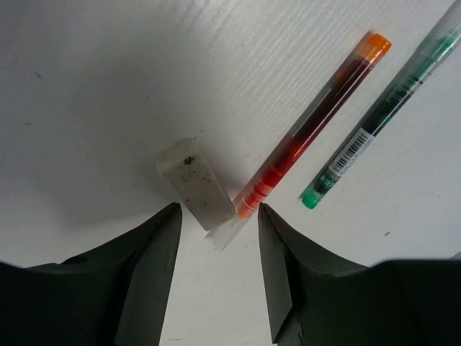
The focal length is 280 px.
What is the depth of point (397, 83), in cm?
14.6
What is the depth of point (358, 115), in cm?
15.3
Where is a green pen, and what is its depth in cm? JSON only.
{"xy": [436, 47], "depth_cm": 13.6}
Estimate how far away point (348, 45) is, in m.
0.123
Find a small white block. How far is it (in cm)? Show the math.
Pixel: (183, 165)
Endpoints: (180, 195), (214, 174)
Size in the image = √((214 - 180)² + (195 - 174)²) = 40 px
Real size ≈ 1.9 cm
Distance from the camera = focal length · real size / size in the image = 280 · 1.9 / 40 = 13.3 cm
